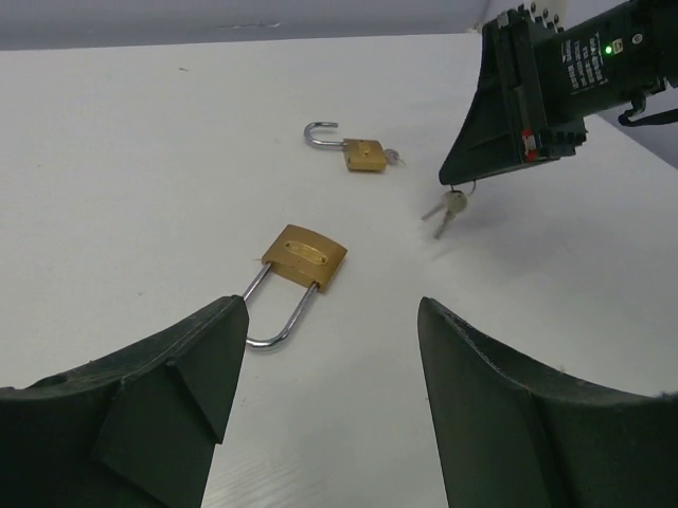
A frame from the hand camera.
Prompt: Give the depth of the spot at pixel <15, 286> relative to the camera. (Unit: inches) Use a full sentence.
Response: The z-distance from the camera to the spot at pixel <15, 286> is 11.4 in.

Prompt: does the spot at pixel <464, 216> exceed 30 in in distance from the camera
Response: no

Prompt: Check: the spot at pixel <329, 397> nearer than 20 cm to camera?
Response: no

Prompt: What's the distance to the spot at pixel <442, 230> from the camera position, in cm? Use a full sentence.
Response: The spot at pixel <442, 230> sits 40.1 cm from the camera.

